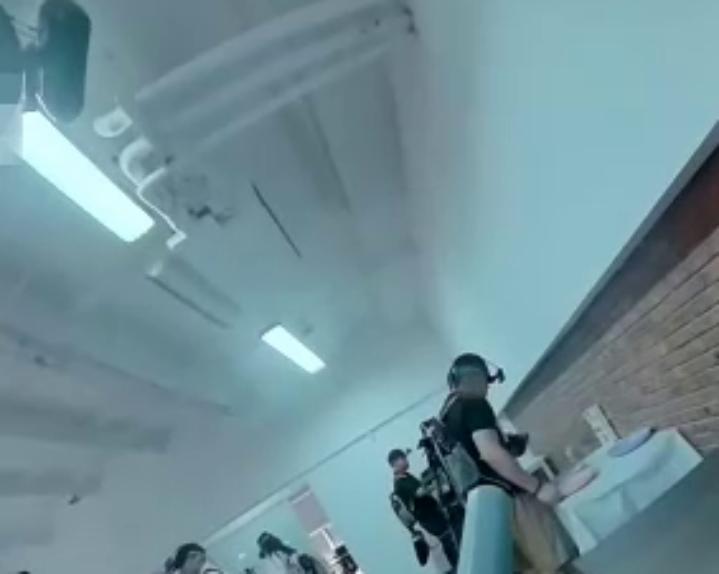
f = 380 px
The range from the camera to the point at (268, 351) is 437 centimetres.
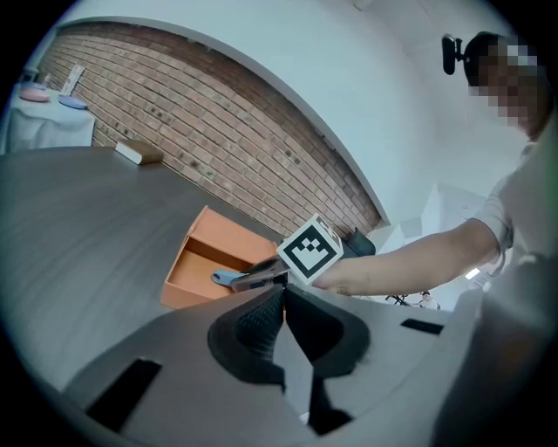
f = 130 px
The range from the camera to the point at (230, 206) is 72 centimetres.
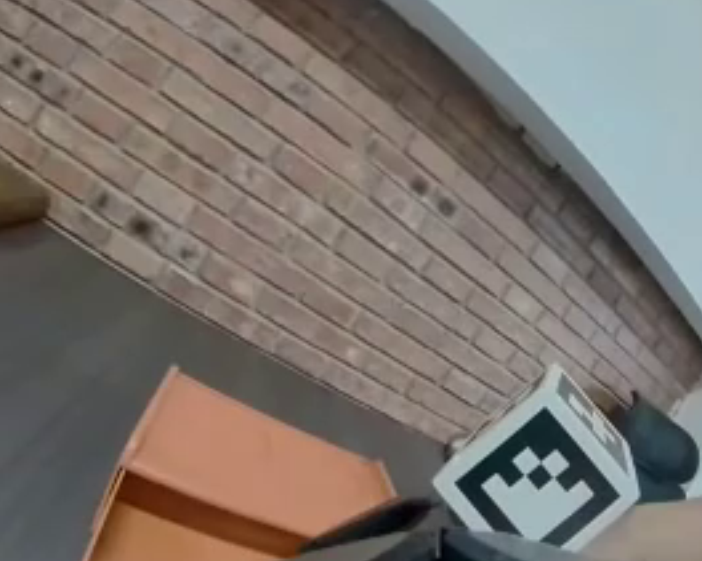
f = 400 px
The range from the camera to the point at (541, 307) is 87 centimetres.
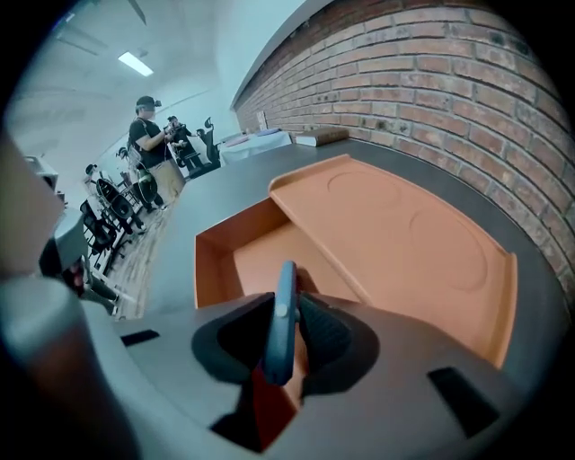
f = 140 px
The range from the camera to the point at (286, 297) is 10 centimetres.
